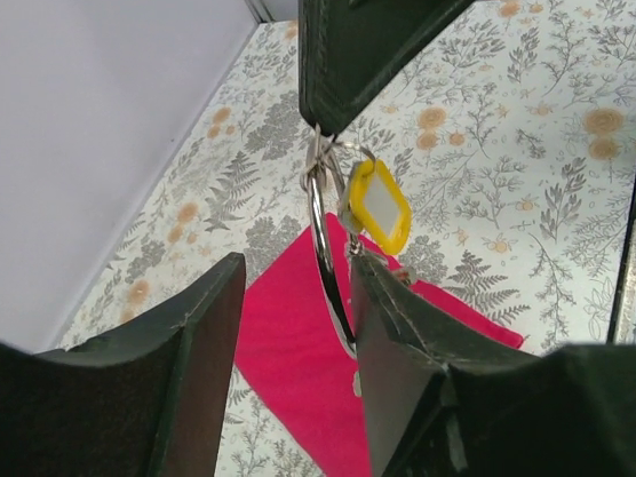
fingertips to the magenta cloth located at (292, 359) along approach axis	4 in
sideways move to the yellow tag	right: 1 in
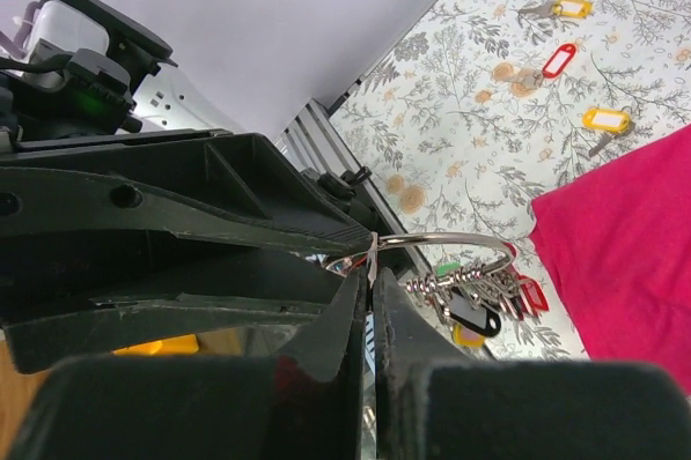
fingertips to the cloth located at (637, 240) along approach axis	6 in
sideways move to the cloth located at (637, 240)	right: 9 in
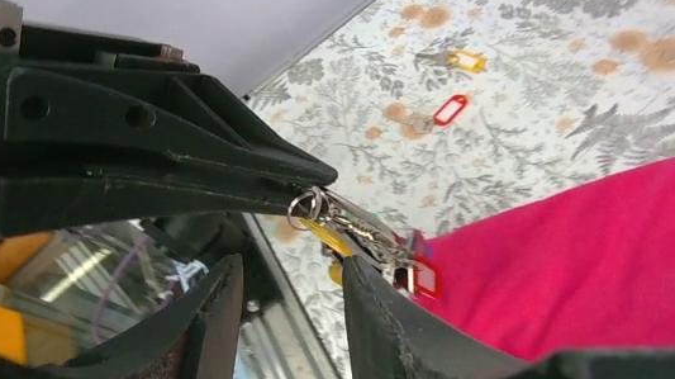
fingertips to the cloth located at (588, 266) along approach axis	6 in
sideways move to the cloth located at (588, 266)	right: 10 in
